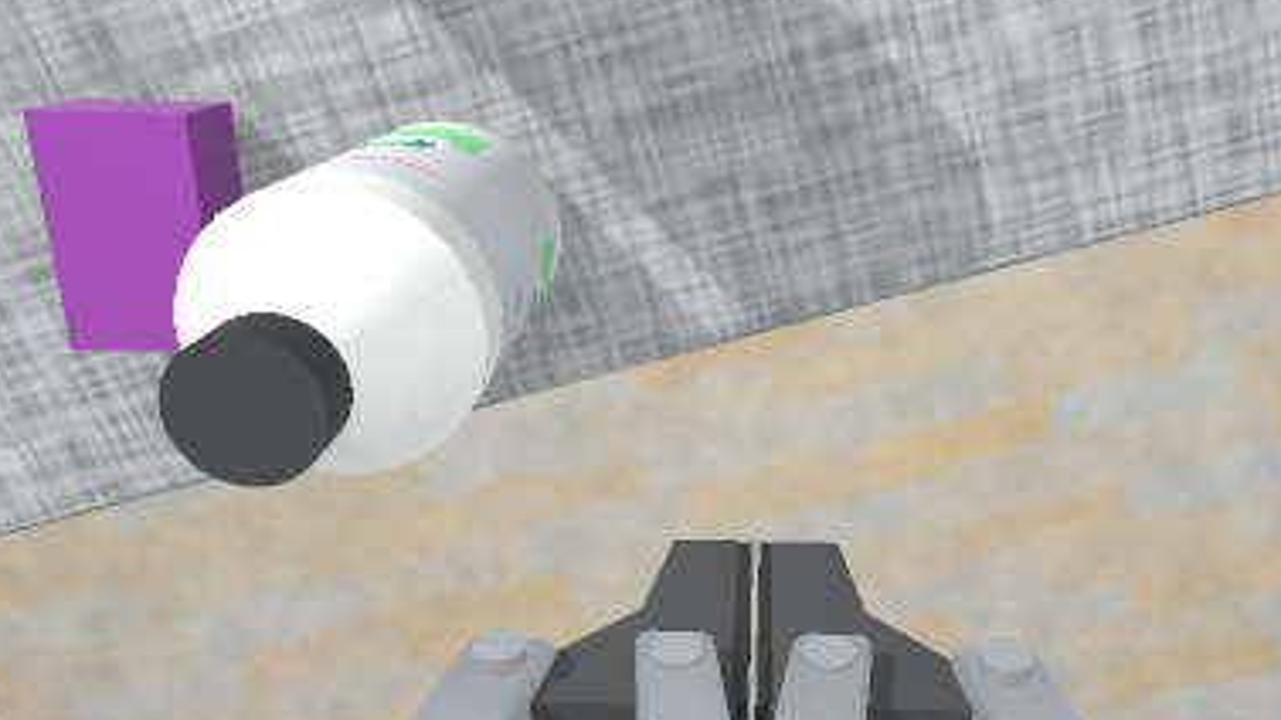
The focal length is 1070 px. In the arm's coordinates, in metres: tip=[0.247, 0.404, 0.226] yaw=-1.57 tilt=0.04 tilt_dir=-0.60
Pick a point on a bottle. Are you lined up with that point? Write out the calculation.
Bottle: pixel (358, 307)
Going straight down, the gripper lands at: (748, 204)
Offset right in the image ≈ -0.077 m
Offset up in the image ≈ 0.002 m
Image right, in the arm's axes = (cos(yaw), sin(yaw)) = (cos(-1.57), sin(-1.57)) = (0.001, -1.000)
Image up, in the arm's axes = (-sin(yaw), cos(yaw)) = (1.000, 0.001)
Move = offset right · image right + offset up · image up = -0.077 · (0.001, -1.000) + 0.002 · (1.000, 0.001) = (0.002, 0.077) m
New position = tip + move = (0.247, 0.404) + (0.002, 0.077) = (0.249, 0.481) m
Length of the move = √(0.002² + 0.077²) = 0.077 m
Lined up (within 0.02 m)? 0.077 ≥ 0.02, so no
